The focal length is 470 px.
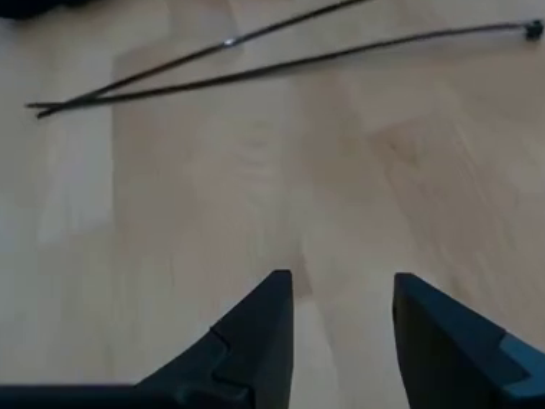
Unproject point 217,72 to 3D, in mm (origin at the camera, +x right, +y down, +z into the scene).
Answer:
(-32, -77, 279)

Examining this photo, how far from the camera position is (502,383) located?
0.188 feet

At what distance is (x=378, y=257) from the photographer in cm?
18.4

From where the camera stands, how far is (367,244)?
0.618 feet

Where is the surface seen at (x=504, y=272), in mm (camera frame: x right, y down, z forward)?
(83, 25, 164)

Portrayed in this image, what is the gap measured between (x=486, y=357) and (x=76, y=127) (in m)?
0.285

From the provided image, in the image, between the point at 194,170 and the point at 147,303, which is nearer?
the point at 147,303

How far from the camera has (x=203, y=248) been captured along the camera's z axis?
8.42 inches

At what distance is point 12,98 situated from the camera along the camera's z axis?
340mm

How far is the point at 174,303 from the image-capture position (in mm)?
203

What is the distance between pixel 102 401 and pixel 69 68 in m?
0.344

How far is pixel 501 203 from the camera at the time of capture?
0.179 meters

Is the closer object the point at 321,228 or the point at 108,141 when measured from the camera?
the point at 321,228

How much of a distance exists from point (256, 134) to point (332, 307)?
0.103m

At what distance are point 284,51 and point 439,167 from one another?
12.1cm

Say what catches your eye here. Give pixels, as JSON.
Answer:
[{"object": "zip ties", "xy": [292, 20]}]

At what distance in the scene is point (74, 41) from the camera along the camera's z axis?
35.5 centimetres
